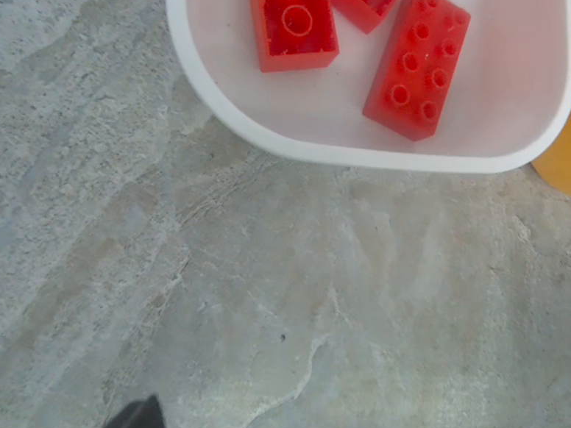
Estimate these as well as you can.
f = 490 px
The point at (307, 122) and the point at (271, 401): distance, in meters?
approx 0.114 meters
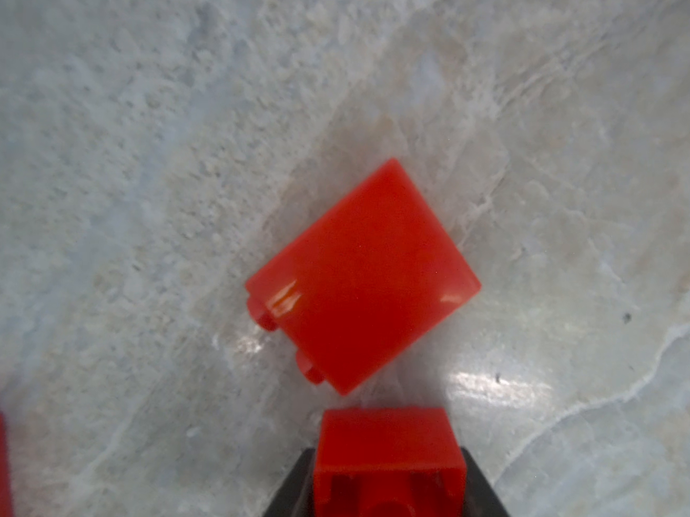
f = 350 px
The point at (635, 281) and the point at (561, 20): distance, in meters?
approx 0.063 meters
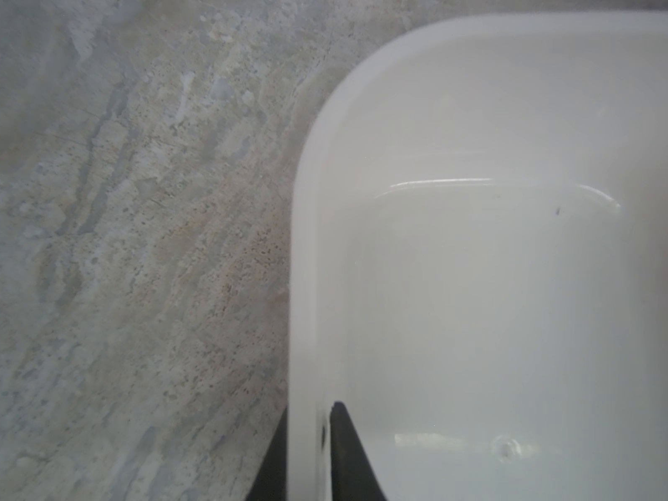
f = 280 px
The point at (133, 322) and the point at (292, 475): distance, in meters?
approx 0.091 meters
